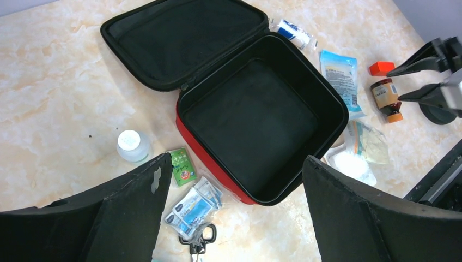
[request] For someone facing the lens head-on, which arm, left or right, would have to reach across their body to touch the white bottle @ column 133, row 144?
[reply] left
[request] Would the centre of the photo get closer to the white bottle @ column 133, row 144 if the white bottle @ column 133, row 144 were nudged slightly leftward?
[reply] no
